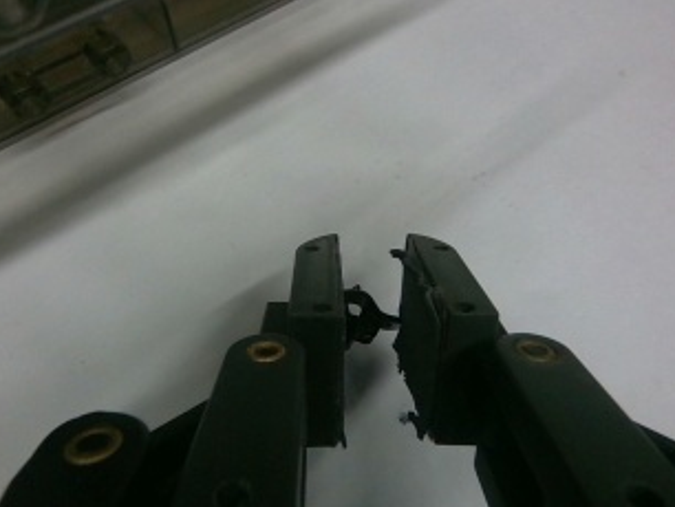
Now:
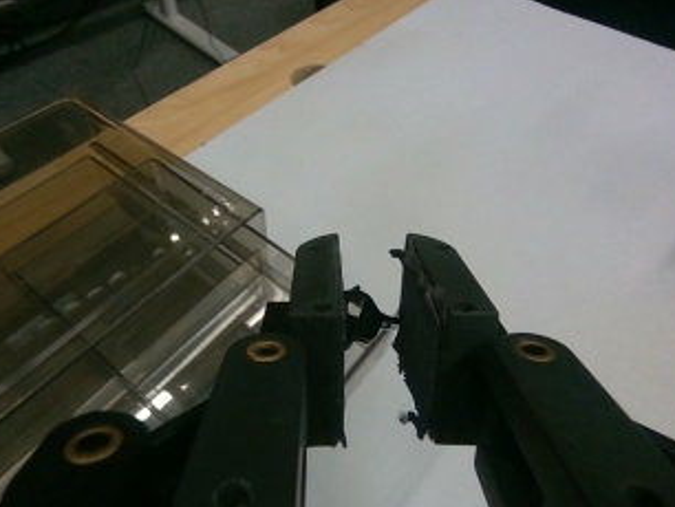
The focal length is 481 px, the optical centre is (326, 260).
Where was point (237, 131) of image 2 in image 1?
out of view
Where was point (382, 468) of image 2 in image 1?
[474, 129]
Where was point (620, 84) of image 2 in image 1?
out of view
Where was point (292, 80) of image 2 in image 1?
out of view
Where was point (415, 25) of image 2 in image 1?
out of view
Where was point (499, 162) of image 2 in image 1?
out of view
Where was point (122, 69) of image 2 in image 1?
out of view
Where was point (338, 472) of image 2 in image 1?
[406, 123]
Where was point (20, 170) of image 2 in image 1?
out of view
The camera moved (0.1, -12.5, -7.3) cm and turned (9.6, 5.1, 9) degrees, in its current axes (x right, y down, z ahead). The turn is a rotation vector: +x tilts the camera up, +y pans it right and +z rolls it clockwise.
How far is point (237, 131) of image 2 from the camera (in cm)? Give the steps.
In image 1: out of view, so can't triangulate
Depth ≈ 38.7 cm
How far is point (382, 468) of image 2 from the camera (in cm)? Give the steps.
In image 1: (474, 129)
Lens distortion: small
Corrected for the turn = (474, 129) rotated by (-9.6, -5.1, -9) degrees = (409, 197)
Disparity in y = 197 − 468 = -271 px
Pixels from centre = 197 − 260 = -63 px
Depth = (focal length × move down − pixels from centre × move ahead) / disparity = (481 × (-12.5) − (-63) × (-7.3)) / (-271) = (-6012.5 − 459.9) / (-271) = -6472.4 / (-271) = 23.9 cm
